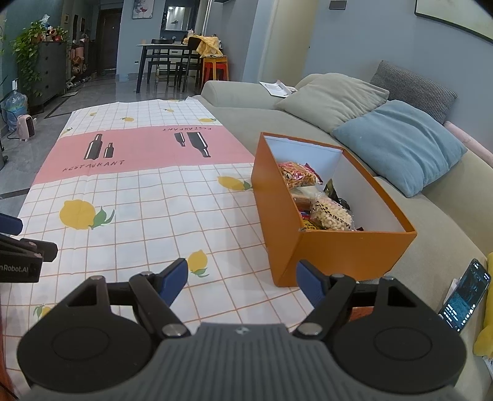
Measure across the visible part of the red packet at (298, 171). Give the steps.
Real span: about 4.8 cm
Endpoints: (297, 163), (302, 186)
Span in pixels = sqrt((302 - 297)^2 + (186 - 163)^2) = 24 px
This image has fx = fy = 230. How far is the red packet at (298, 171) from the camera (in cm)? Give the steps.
Depth = focal length * real span / span in pixels = 230 * 4.8 / 24 = 46.0 cm
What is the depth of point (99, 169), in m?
0.472
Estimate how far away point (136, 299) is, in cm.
7.1
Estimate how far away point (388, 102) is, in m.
0.837
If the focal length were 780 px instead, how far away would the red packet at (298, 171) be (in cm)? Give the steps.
Depth = focal length * real span / span in pixels = 780 * 4.8 / 24 = 156.0 cm
